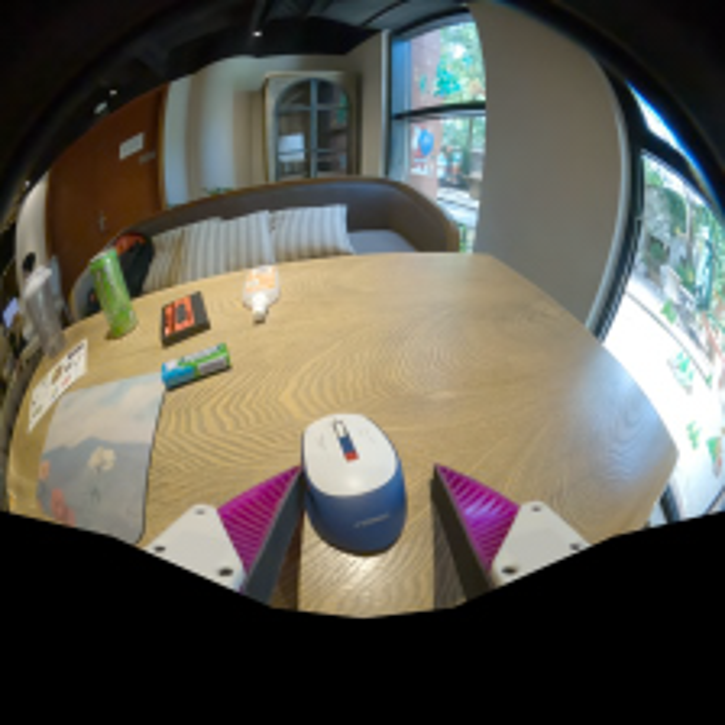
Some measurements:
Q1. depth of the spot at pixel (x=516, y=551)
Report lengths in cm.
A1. 6.6 centimetres

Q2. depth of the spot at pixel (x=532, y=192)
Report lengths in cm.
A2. 76.0 centimetres

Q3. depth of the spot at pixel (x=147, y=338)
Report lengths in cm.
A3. 34.4 centimetres

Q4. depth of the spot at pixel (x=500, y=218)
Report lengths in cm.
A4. 97.4 centimetres

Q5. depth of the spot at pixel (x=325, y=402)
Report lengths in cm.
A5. 26.0 centimetres

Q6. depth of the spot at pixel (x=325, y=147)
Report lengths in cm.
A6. 202.8 centimetres

